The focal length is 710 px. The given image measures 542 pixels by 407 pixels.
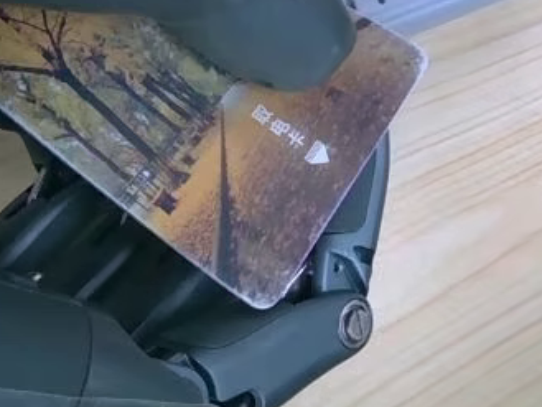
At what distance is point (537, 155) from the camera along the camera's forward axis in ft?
0.770

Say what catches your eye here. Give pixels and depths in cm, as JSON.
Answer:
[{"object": "ID card", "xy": [198, 145], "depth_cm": 12.0}]

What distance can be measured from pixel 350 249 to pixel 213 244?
0.091ft

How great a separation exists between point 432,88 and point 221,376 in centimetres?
13.5

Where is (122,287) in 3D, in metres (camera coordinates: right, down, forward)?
(-0.026, 0.015, 0.130)

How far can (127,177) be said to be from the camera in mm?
115

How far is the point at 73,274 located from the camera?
129 mm

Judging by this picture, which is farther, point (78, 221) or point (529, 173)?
point (529, 173)

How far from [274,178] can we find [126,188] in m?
0.025

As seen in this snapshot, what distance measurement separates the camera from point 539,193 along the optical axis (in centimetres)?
23.7

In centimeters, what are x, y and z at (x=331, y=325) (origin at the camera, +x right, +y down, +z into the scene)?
(1.1, 2.2, 12.7)

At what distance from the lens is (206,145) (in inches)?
4.72

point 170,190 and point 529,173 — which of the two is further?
point 529,173

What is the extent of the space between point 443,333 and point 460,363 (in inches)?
0.53

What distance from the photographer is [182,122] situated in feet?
0.390

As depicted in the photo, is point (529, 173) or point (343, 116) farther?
point (529, 173)

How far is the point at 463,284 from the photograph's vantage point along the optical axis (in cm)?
23.3

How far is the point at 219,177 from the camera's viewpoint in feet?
0.395
